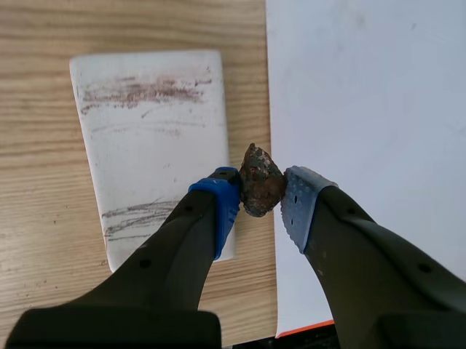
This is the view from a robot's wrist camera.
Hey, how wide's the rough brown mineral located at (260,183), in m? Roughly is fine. 0.02
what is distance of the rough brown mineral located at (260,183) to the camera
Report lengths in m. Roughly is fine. 0.13
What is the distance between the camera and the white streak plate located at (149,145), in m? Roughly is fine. 0.12
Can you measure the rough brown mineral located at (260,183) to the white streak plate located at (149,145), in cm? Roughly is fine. 5
